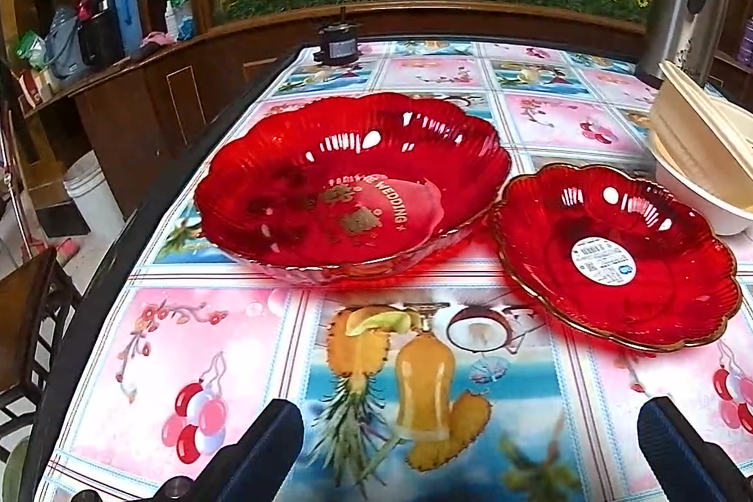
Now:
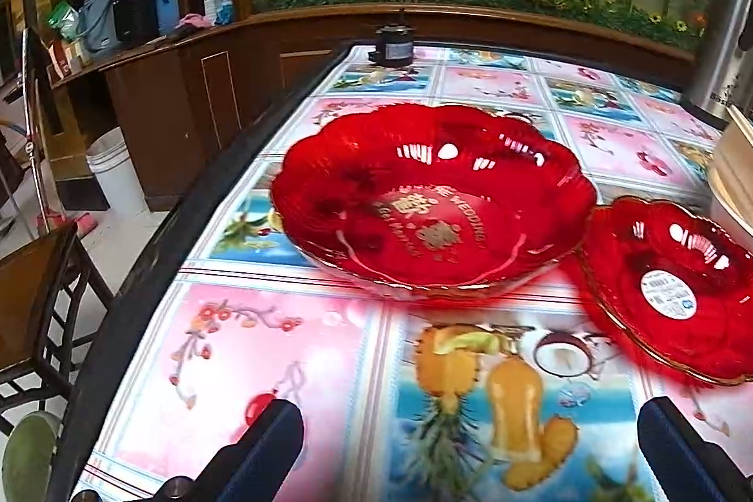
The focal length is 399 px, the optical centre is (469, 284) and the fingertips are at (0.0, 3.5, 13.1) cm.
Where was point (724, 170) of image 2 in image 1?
[662, 128]
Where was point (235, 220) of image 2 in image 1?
[177, 226]
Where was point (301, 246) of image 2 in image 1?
[216, 242]
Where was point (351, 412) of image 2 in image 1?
[265, 396]
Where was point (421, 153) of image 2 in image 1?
[347, 144]
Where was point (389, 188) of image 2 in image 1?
[318, 182]
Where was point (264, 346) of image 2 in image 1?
[194, 340]
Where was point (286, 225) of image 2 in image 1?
[208, 225]
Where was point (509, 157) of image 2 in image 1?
[430, 137]
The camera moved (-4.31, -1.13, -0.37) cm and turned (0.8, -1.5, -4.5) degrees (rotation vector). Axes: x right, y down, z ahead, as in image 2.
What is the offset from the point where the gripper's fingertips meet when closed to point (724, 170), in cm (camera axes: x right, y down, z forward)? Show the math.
Match in image 1: (662, 128)
Lens distortion: too large to triangulate
Depth by eye ~ 25.4 cm
Right of the camera ~ 19.9 cm
Down from the camera ~ -8.9 cm
Offset = (right, down, depth) - fingertips = (19.9, -8.9, 25.4) - (0.0, 3.5, 13.1) = (19.9, -12.4, 12.3) cm
If I closed now, would that point be between the fingertips? no
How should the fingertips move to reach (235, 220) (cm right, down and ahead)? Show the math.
Match in image 1: (177, 226)
Lens distortion: too large to triangulate
Depth by eye ~ 25.9 cm
Right of the camera ~ -17.5 cm
Down from the camera ~ -4.8 cm
Offset = (right, down, depth) - fingertips = (-17.5, -4.8, 25.9) - (0.0, 3.5, 13.1) = (-17.5, -8.3, 12.8) cm
If I closed now, would that point be between the fingertips? no
